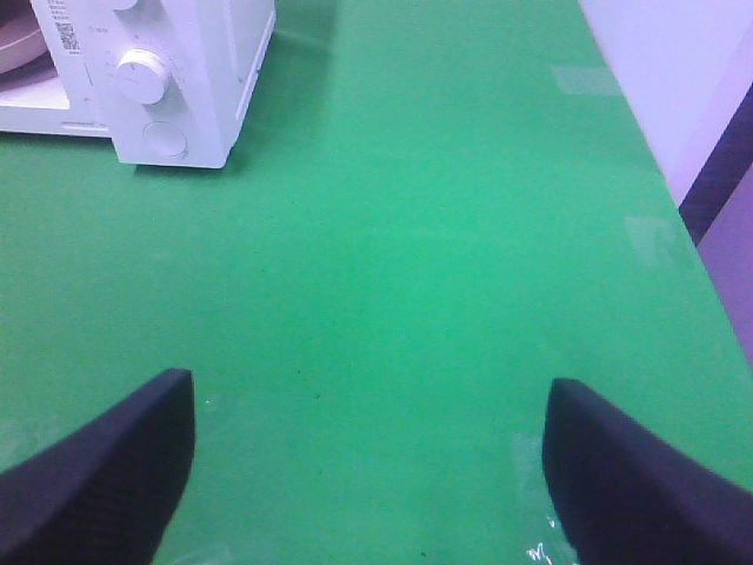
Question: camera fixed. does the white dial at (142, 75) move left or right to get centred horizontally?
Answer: right

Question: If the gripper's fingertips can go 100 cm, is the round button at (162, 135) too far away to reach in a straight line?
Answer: no

